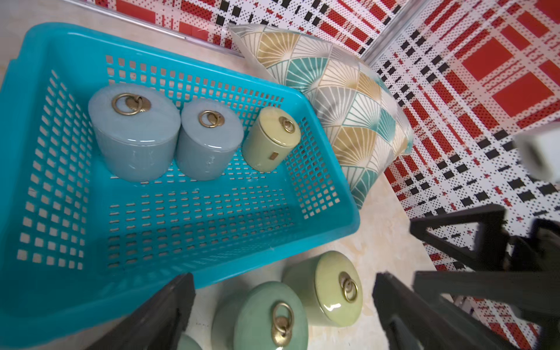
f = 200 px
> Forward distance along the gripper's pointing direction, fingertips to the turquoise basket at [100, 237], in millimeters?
About 101 millimeters.
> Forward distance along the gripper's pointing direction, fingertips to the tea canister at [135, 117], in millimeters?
About 140 millimeters.
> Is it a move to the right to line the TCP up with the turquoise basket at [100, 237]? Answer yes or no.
no
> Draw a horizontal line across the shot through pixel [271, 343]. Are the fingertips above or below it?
In the shot, the fingertips are above pixel [271, 343].
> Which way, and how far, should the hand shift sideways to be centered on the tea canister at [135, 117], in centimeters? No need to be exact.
Maybe 15 centimeters to the left.
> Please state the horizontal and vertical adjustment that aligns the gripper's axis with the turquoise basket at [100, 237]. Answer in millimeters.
You'd move 201 millimeters to the left and 69 millimeters down.
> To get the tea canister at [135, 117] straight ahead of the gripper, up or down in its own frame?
In gripper coordinates, pointing straight at the tea canister at [135, 117] requires the gripper to move up.
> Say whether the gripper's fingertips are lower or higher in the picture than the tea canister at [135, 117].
In the picture, the gripper's fingertips appear lower than the tea canister at [135, 117].
